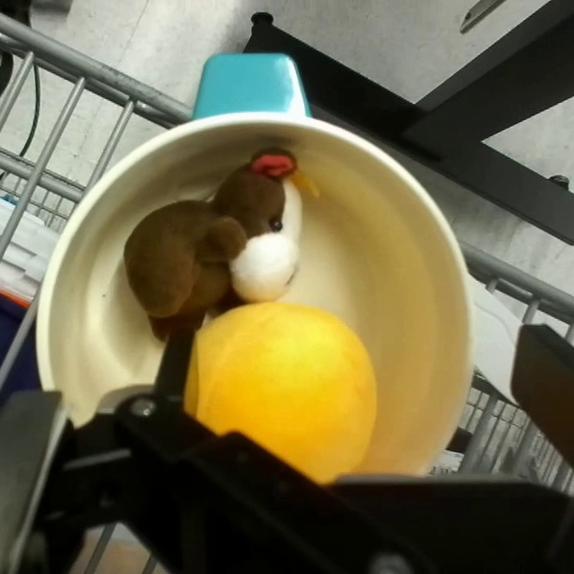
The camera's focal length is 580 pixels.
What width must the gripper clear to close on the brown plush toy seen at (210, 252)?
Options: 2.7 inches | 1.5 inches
1.5 inches
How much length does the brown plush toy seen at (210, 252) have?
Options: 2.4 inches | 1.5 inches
2.4 inches
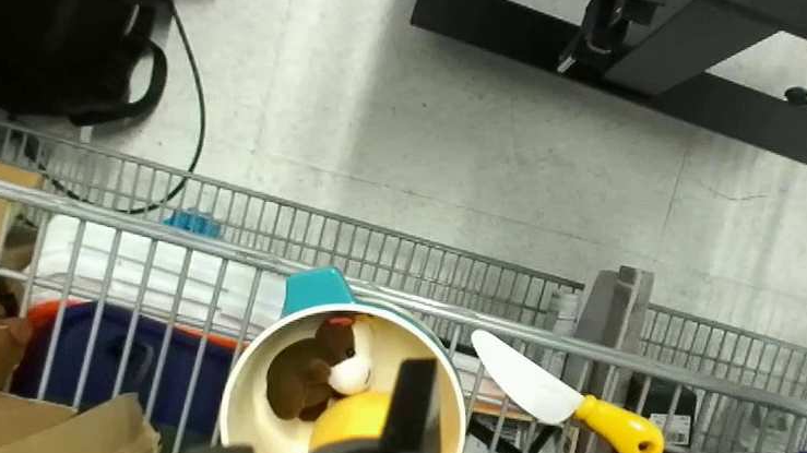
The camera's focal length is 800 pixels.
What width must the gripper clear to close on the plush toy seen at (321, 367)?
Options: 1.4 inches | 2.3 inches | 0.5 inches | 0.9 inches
1.4 inches
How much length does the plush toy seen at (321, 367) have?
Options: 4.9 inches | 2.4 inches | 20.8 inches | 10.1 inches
2.4 inches
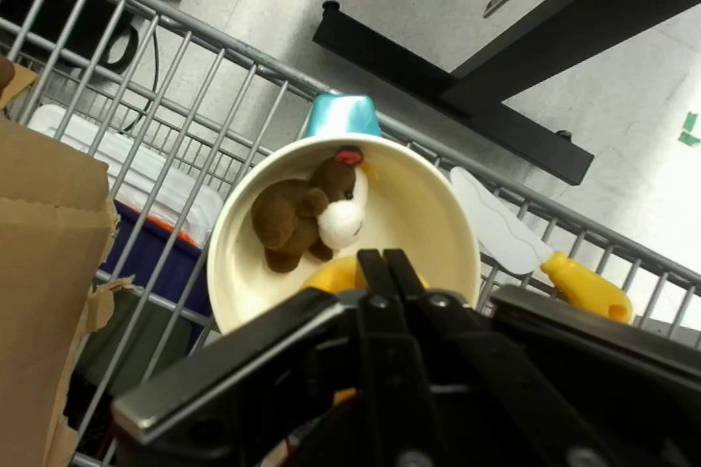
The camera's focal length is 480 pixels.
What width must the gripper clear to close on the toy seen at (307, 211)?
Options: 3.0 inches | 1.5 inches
1.5 inches
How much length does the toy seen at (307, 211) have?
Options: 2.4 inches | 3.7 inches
2.4 inches
